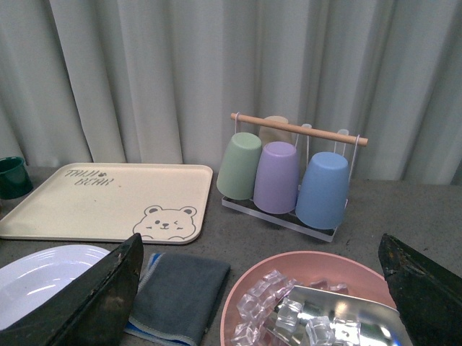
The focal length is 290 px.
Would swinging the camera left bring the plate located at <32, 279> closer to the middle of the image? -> yes
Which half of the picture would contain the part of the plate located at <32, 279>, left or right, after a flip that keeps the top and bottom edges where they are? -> right
